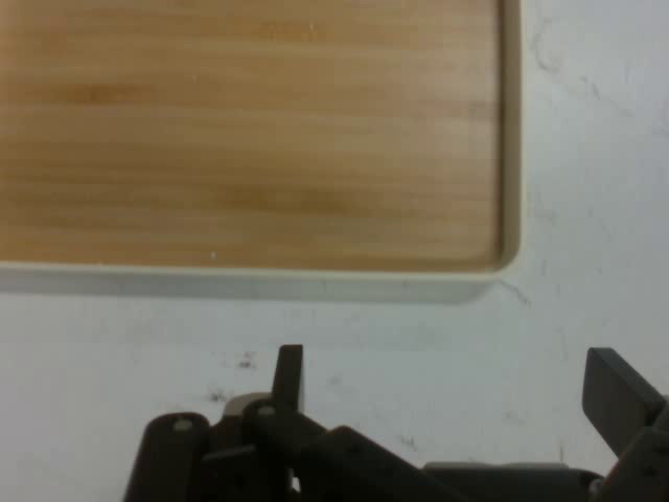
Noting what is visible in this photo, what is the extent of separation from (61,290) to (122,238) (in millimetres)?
42

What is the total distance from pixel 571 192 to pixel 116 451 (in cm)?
27.6

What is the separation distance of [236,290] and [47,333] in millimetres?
101

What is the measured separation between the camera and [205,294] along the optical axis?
33.8 centimetres

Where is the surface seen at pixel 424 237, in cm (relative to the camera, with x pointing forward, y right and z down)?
(33.9, 4.8, -0.7)

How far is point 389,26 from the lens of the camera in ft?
1.158

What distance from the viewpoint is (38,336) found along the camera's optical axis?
33.5 cm

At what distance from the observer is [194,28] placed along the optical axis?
0.352 metres

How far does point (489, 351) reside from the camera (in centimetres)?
33.5

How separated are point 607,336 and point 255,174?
20.6 cm

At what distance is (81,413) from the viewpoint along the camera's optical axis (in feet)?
1.083

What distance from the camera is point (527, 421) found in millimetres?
330

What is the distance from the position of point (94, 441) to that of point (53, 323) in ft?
0.214

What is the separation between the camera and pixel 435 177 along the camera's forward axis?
13.48 inches

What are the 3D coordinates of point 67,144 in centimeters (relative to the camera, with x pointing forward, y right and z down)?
(34.4, -14.4, -5.7)

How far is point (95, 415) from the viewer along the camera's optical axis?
33.0cm

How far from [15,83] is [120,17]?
6.8 centimetres

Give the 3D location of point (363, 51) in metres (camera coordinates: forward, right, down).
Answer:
(0.351, 0.015, -0.110)
